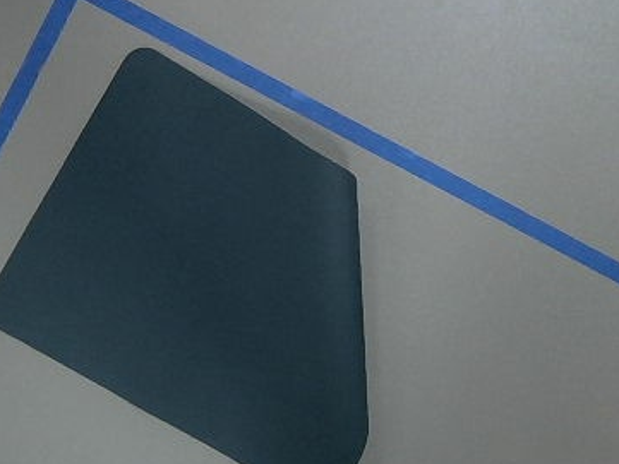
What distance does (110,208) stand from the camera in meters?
0.396

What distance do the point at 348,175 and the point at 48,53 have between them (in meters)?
0.164

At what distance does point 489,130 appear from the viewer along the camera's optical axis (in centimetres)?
42.1

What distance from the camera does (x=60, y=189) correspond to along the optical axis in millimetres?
391

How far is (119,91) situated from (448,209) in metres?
0.181

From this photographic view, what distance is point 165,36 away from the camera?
1.278 feet

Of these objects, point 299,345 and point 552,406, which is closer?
point 299,345

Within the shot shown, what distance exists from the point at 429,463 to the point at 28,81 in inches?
11.51

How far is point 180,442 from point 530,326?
0.196 meters

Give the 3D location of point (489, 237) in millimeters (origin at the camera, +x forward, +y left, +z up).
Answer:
(429, -93, -2)

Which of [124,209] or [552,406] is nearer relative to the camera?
[124,209]

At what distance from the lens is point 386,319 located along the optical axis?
1.403 feet

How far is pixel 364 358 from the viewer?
0.428 meters

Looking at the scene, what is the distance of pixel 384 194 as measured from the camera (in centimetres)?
41.8

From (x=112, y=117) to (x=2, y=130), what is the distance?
0.056 m

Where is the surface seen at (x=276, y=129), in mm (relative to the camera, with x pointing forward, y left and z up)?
(402, 17, 52)

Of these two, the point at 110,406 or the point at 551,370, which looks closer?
the point at 110,406

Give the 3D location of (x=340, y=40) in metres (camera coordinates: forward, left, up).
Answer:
(0.403, -0.016, 0.098)

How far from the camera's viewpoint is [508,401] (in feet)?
1.456

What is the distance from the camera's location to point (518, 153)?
0.425 m
